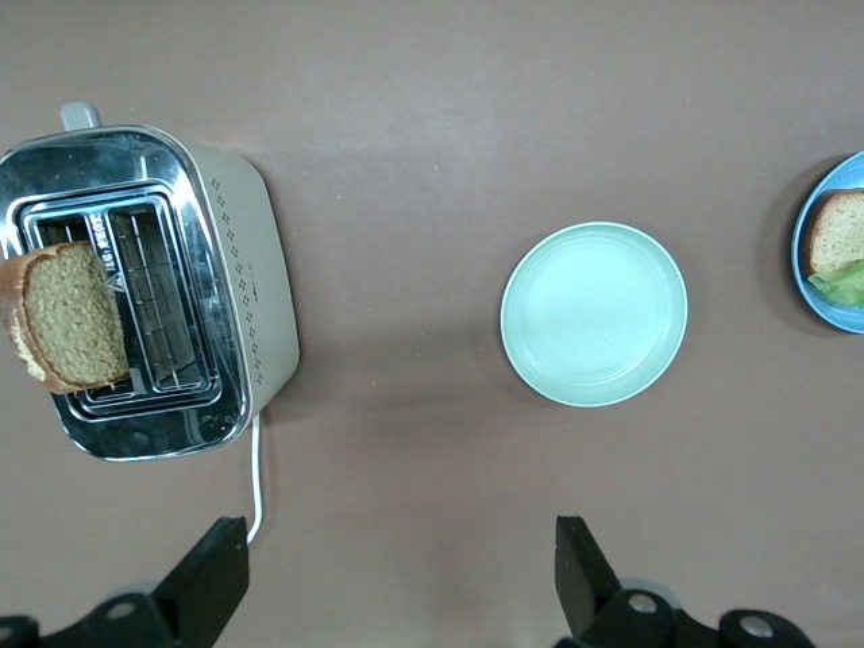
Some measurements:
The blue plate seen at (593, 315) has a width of 0.20m.
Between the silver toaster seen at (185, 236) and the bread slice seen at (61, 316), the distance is 0.10m.
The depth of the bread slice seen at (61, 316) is 0.36m.
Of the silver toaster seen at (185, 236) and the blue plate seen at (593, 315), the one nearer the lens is the silver toaster.
